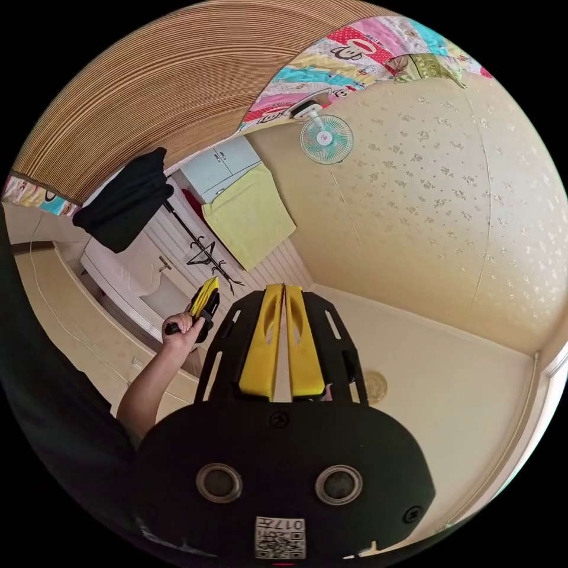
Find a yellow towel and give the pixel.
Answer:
(248, 216)

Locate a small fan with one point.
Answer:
(326, 139)

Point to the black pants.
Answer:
(126, 199)

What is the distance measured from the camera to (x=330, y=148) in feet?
3.55

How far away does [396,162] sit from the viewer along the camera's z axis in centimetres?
104.3

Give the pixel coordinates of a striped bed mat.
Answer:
(154,77)
